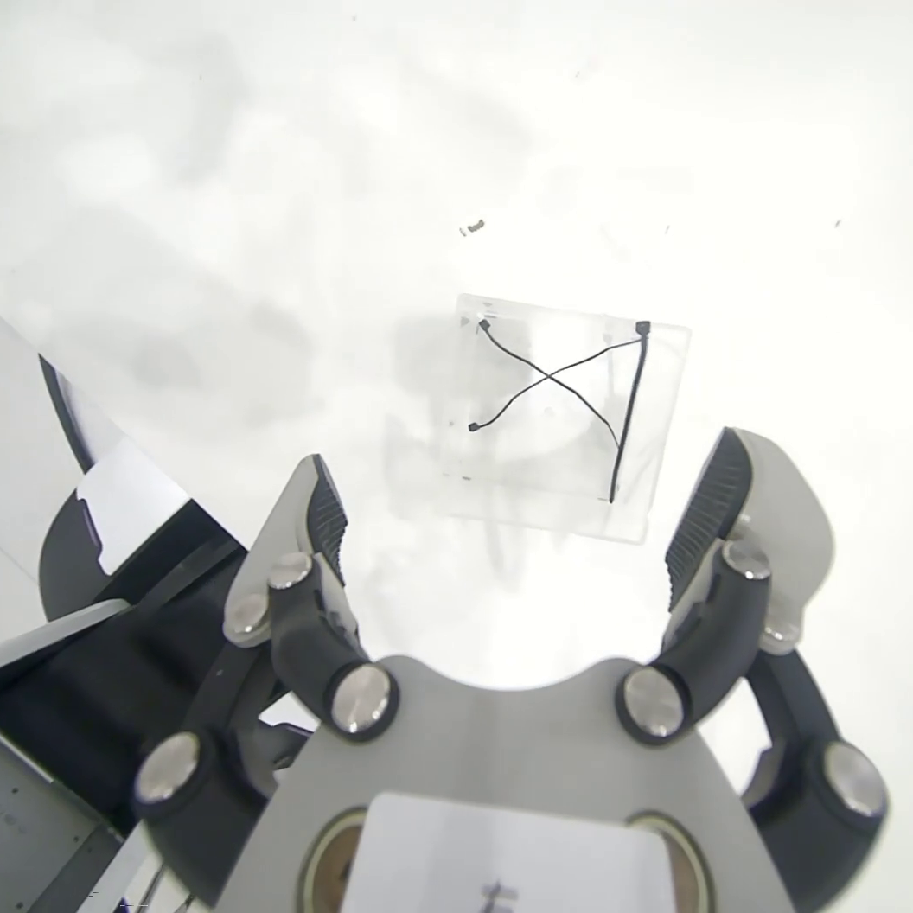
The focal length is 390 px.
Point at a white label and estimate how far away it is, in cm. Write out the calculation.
Position in the image: (424, 854)
Edge pixels: (357, 853), (667, 853)
Apparent size = 667 - 357 = 310 px
Actual size ≈ 3.7 cm
Distance = focal length * actual size / apparent size = 390 * 3.7 / 310 = 4.7 cm
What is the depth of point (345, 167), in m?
0.180
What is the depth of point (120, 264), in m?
0.192
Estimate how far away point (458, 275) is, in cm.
18.8
